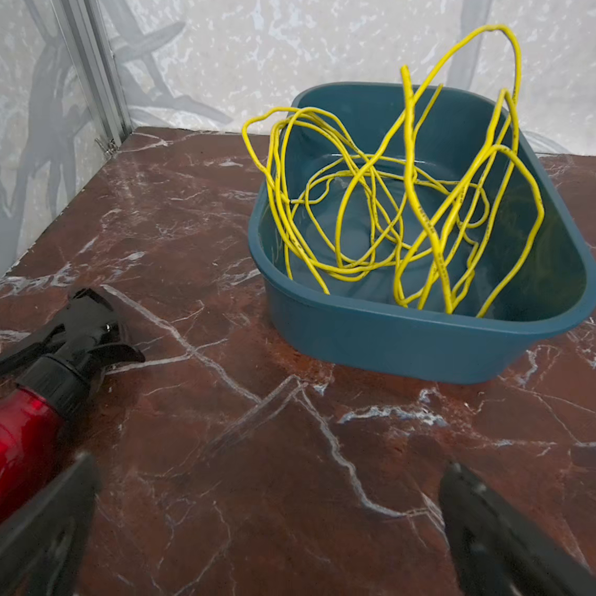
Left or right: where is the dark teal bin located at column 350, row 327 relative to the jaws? Right.
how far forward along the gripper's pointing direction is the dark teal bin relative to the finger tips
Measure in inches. Approx. 3.1 inches.
